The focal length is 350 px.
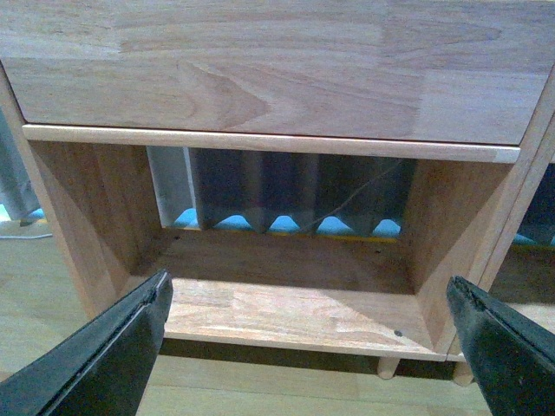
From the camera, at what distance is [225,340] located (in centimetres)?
58.3

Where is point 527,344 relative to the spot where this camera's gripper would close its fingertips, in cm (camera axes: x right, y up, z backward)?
(4.4, -0.7, 2.9)

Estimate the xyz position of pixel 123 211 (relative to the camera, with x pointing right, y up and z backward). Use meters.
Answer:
(-0.278, 0.003, -0.625)

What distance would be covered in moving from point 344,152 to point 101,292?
45.3cm

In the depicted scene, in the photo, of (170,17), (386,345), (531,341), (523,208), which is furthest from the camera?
(386,345)

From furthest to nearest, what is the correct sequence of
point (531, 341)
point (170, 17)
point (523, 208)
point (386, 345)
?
point (386, 345) > point (523, 208) > point (170, 17) > point (531, 341)

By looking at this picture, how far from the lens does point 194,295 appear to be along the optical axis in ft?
2.140

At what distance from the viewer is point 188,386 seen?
2.184ft

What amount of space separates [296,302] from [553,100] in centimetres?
47.3

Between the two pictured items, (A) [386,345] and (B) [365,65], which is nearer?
(B) [365,65]

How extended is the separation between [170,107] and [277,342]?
40.6 cm

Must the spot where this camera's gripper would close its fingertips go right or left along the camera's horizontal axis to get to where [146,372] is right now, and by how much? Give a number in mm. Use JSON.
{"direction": "left", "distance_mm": 42}

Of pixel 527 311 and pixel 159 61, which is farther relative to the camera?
pixel 527 311

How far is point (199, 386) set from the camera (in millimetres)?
664

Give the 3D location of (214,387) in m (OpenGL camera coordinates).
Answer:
(-0.121, -0.338, -0.665)

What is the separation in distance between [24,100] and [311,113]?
31.1 centimetres

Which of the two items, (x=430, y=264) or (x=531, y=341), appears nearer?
(x=531, y=341)

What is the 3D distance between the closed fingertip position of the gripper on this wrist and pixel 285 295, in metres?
0.567

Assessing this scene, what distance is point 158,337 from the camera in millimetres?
92

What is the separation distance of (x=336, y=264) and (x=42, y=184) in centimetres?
53.6

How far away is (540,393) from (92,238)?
0.572 meters

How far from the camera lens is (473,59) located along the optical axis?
12.51 inches

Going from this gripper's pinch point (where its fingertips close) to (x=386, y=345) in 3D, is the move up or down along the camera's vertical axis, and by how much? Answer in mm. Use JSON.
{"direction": "down", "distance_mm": 196}

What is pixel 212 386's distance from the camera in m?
0.665

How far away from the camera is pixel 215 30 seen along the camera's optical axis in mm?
325

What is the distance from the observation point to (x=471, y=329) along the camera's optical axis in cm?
9.0

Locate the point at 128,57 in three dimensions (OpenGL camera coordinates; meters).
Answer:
(-0.149, 0.156, -0.344)
